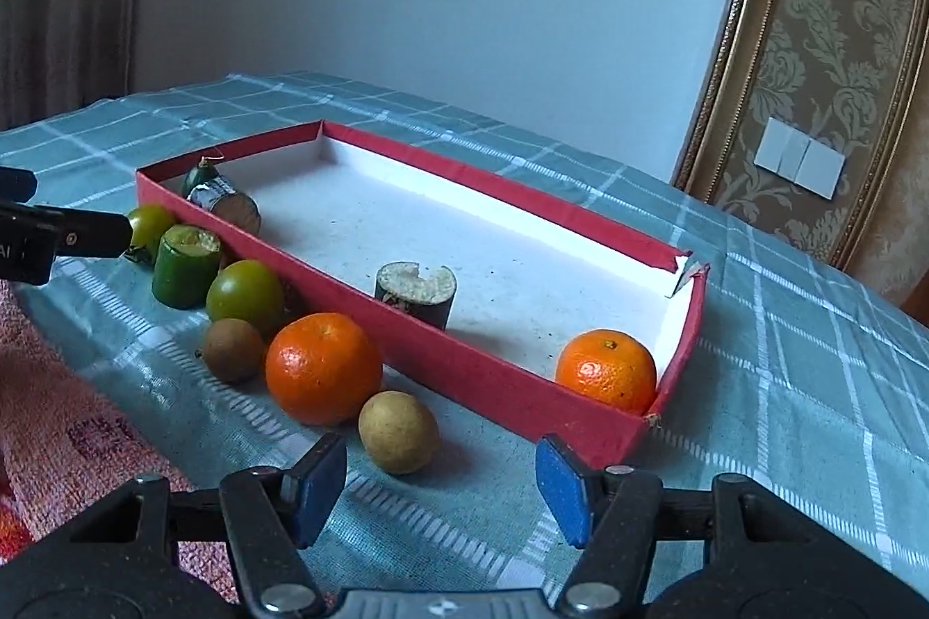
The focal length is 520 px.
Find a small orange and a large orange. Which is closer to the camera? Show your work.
Small orange: at (603, 363), depth ≈ 19.9 cm
Large orange: at (321, 360), depth ≈ 17.4 cm
Depths: 17.4 < 19.9
Closer to the camera: large orange
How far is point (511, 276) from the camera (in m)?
0.31
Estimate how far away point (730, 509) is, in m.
0.07
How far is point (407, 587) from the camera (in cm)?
14.2
